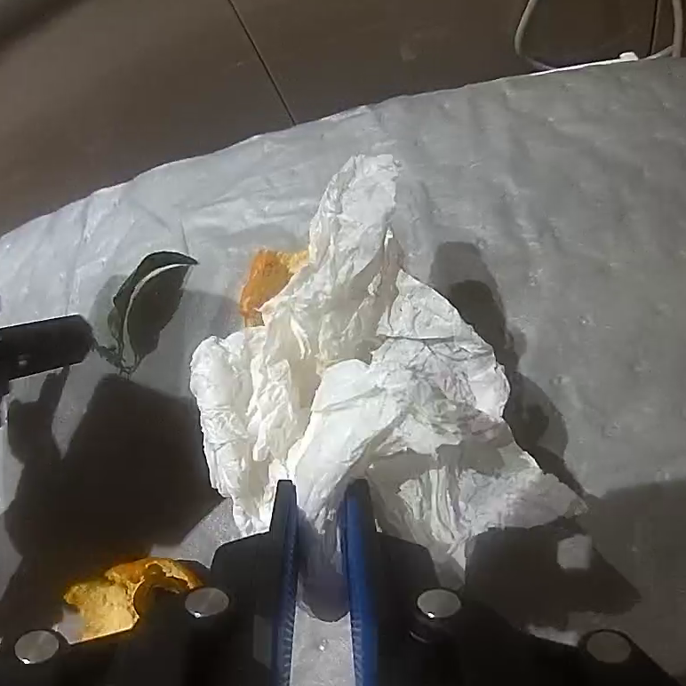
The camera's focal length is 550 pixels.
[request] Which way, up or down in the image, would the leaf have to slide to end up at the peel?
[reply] down
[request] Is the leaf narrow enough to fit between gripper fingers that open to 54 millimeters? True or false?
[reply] true
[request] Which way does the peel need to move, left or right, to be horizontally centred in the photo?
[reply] right
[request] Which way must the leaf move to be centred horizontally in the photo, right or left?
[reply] right
